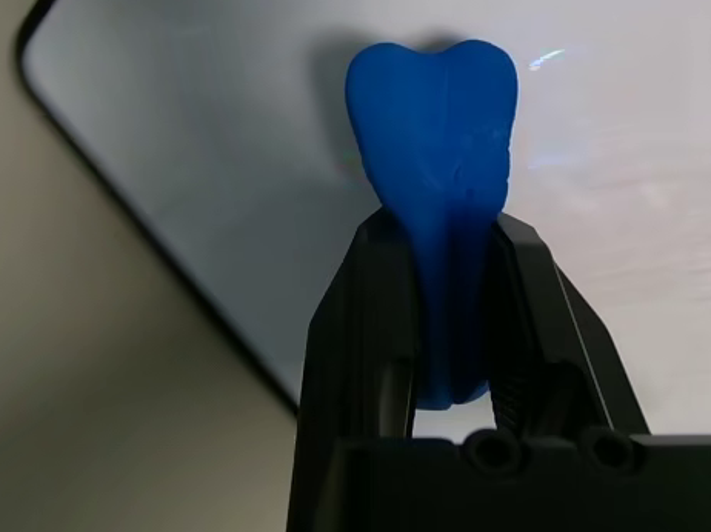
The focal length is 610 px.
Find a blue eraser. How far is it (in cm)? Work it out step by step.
Location: (430, 113)
Endpoints: (431, 54), (431, 408)
Apparent size = 408 - 54 = 354 px
Physical size: about 6.8 cm
Depth = focal length * physical size / apparent size = 610 * 6.8 / 354 = 11.7 cm
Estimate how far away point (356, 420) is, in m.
0.075
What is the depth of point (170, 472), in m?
0.159
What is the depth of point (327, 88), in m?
0.138
